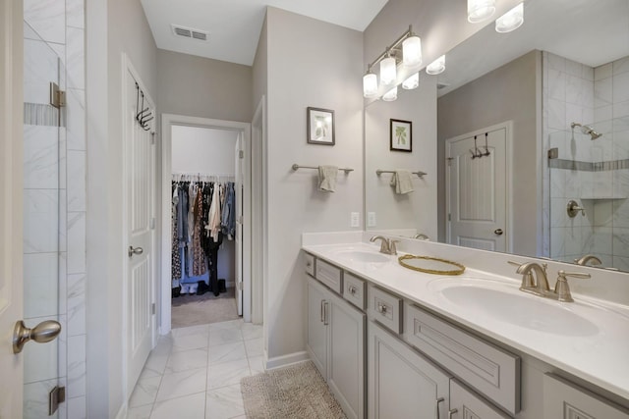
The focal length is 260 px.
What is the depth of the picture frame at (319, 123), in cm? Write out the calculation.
Opposite edges: (321, 108), (321, 145)
Real size ≈ 29.3 cm
Apparent size = 145 - 108 = 37 px
Distance from the camera = focal length * real size / apparent size = 260 * 29.3 / 37 = 205.9 cm
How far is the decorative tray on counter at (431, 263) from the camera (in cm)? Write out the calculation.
Opposite edges: (398, 259), (464, 271)
Real size ≈ 38.1 cm
Apparent size = sqrt((464 - 398)^2 + (271 - 259)^2) = 67 px
Distance from the camera = focal length * real size / apparent size = 260 * 38.1 / 67 = 147.9 cm
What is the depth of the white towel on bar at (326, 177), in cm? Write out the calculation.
Opposite edges: (328, 165), (328, 191)
Real size ≈ 20.0 cm
Apparent size = 191 - 165 = 26 px
Distance from the camera = focal length * real size / apparent size = 260 * 20.0 / 26 = 200.0 cm
